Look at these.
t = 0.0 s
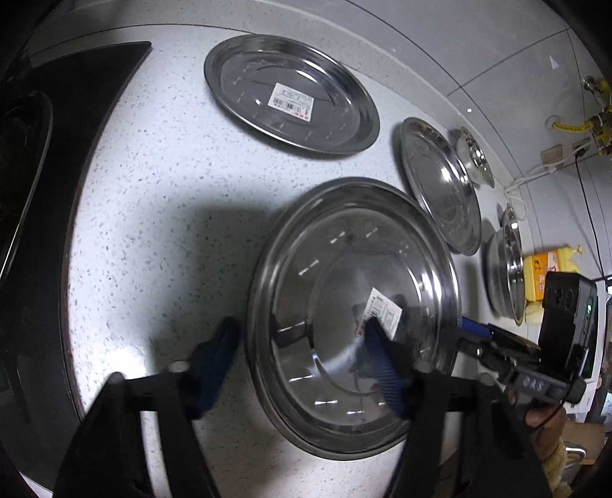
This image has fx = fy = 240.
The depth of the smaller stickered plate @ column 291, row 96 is 17.9 centimetres.
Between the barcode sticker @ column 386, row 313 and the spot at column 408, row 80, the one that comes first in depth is the barcode sticker @ column 386, row 313.
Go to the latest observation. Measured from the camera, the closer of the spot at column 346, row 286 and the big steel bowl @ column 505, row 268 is the spot at column 346, row 286.
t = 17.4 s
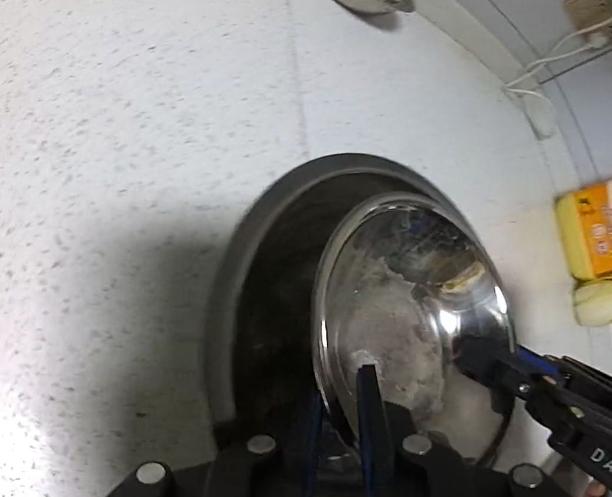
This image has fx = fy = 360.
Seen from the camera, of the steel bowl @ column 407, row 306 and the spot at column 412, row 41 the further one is the spot at column 412, row 41.
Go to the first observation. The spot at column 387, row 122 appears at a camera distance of 24.3 centimetres.
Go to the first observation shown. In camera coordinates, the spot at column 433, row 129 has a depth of 26.2 centimetres.
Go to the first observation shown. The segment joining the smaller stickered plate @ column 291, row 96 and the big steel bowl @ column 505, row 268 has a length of 34.7 centimetres.
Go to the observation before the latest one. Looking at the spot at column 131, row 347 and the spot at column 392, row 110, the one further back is the spot at column 392, row 110.
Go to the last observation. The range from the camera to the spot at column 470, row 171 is 35.8 centimetres.
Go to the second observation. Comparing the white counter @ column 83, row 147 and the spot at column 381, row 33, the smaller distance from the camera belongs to the white counter @ column 83, row 147.
